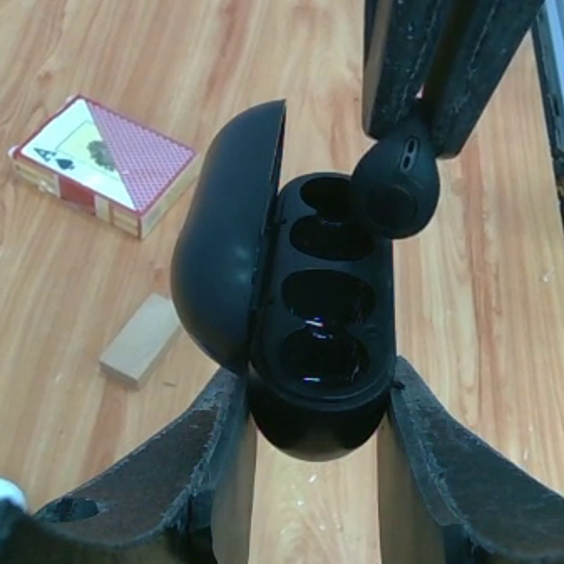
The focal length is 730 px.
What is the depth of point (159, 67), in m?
0.523
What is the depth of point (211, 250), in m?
0.111
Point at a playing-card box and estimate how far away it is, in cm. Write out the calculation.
Location: (114, 168)
Endpoints: (37, 131), (174, 198)
Span in the image = √((174 − 37)² + (198 − 131)²) = 153 px
True span ≈ 9.3 cm
Depth = focal length × true span ÷ span in the image = 730 × 9.3 ÷ 153 = 44.4 cm
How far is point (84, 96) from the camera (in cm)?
46.6
